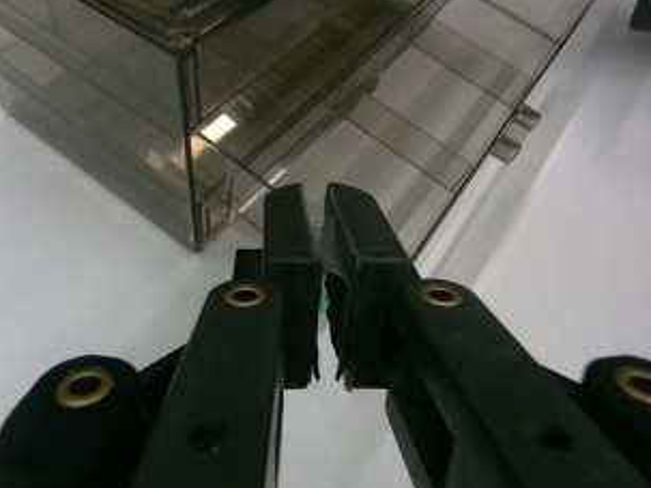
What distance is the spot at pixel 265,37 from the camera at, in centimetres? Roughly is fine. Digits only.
16

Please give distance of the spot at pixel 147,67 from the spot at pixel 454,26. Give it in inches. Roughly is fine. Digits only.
10

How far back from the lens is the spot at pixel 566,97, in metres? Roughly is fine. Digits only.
0.31

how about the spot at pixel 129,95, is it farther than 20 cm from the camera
No

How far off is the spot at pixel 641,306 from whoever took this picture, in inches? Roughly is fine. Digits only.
9

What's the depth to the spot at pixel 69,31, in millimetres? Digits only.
143

